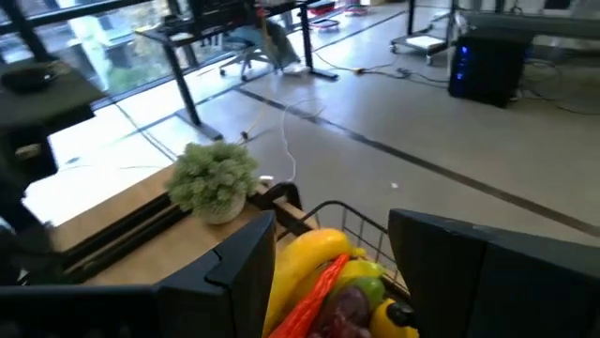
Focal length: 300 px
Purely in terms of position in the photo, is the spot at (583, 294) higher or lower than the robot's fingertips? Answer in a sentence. The spot at (583, 294) is lower in the photo.
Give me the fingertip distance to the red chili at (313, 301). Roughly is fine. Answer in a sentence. The Euclidean distance from the gripper fingertips to the red chili at (313, 301) is 9 in.
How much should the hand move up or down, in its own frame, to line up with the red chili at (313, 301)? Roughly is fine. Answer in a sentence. The TCP, moving up or down in the end effector's frame to center on the red chili at (313, 301), needs to go 7 in down.
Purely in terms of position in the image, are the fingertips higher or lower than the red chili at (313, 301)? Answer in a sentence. In the image, the fingertips appear higher than the red chili at (313, 301).
